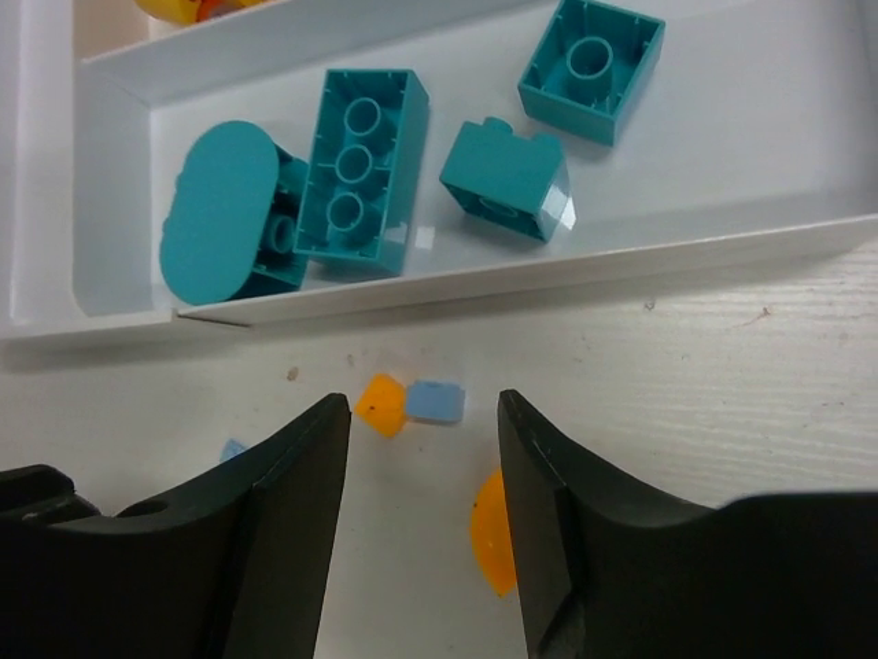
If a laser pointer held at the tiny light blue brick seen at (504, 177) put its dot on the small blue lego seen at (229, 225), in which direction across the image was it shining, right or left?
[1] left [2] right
1
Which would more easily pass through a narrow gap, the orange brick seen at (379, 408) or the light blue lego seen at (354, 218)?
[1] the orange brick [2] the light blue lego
1
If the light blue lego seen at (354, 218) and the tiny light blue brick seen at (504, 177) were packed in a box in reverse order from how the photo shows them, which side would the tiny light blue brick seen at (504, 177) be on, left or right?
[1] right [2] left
2
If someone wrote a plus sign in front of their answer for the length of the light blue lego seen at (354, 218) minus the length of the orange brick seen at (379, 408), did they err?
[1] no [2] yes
1
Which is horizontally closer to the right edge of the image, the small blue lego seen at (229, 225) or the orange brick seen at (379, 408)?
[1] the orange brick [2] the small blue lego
1
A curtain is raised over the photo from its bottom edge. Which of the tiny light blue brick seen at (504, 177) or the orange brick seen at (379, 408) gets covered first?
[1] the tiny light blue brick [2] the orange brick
2
